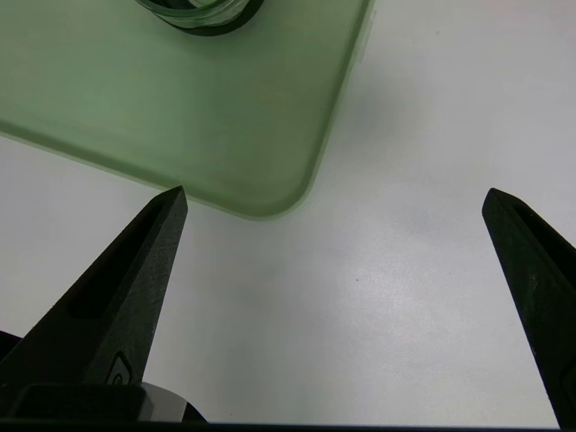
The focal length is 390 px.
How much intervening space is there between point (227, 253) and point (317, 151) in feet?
0.29

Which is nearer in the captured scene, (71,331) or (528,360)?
(71,331)

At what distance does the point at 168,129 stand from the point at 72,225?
96mm

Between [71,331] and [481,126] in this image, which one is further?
[481,126]

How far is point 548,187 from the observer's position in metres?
0.23

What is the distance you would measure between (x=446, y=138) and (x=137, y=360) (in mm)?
214

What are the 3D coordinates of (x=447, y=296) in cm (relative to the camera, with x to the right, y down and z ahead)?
(10.5, 5.3, 25.1)

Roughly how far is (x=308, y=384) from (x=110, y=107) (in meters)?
0.23

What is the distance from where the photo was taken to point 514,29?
8.76 inches

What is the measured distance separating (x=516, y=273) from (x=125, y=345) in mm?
94

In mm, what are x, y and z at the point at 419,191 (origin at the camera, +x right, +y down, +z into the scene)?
(83, -16, 243)

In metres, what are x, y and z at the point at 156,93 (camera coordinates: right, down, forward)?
(-0.083, -0.077, 0.248)

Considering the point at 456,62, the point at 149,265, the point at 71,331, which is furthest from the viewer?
the point at 456,62

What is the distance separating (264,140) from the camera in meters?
0.25

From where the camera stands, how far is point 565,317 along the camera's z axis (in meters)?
0.08

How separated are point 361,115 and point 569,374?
188 millimetres

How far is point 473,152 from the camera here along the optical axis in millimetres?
236

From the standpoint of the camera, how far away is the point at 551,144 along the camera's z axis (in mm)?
231

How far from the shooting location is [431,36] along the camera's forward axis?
22.8 cm

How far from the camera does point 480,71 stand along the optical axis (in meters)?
0.23

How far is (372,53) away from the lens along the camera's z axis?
0.763ft

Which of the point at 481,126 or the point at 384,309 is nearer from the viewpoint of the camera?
the point at 481,126

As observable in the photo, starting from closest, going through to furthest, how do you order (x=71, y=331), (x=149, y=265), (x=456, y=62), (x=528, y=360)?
(x=71, y=331) < (x=149, y=265) < (x=456, y=62) < (x=528, y=360)
